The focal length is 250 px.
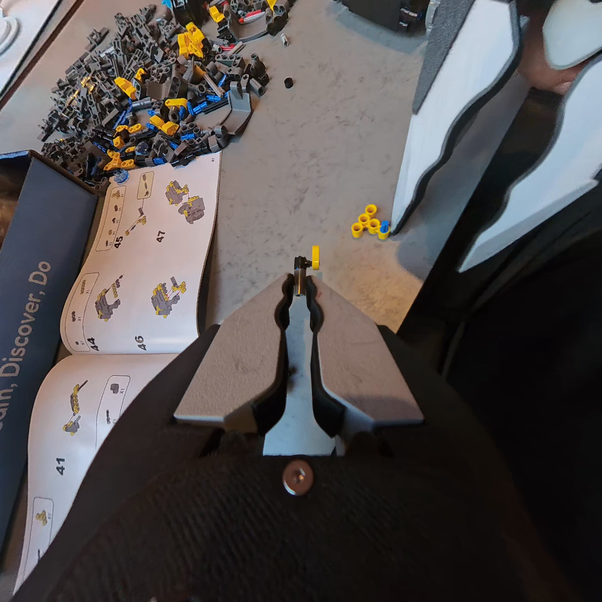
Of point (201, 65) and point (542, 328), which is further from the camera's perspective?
point (201, 65)

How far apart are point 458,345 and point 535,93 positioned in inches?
7.53

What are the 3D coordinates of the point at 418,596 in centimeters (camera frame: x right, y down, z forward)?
(1.7, 4.3, 3.7)

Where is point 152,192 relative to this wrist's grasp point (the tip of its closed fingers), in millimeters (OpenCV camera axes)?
(-140, -87, 87)

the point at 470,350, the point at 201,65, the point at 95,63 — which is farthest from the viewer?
the point at 95,63

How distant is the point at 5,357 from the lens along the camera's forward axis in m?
0.19

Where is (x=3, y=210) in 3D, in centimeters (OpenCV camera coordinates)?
(-23.1, -7.0, 19.6)

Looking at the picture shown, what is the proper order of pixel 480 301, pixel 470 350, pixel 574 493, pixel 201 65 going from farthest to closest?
pixel 201 65
pixel 480 301
pixel 470 350
pixel 574 493

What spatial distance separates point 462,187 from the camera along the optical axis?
0.17 metres

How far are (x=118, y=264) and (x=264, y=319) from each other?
0.19 metres

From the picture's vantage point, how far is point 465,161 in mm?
175

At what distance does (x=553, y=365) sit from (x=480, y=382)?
0.05 metres

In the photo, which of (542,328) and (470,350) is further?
(470,350)

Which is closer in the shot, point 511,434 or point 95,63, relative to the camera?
point 511,434

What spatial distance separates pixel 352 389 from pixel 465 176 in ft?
0.58

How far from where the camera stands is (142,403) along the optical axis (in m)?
0.07

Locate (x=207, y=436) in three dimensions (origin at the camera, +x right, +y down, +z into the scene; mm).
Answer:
(-22, 32, 60)

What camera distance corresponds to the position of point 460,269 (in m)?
0.15

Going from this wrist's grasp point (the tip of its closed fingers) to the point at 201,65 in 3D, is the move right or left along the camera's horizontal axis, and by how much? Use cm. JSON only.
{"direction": "left", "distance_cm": 10.1}

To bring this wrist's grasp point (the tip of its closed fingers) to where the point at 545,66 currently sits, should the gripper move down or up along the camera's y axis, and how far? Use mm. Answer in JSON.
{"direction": "up", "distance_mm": 101}

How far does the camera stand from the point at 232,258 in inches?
7.98

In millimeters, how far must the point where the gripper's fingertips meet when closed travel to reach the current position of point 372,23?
249

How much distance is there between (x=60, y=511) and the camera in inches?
6.99

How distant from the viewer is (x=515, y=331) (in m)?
0.17

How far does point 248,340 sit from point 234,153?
20.8 cm

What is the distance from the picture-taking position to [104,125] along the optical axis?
272 mm

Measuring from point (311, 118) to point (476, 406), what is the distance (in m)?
0.26
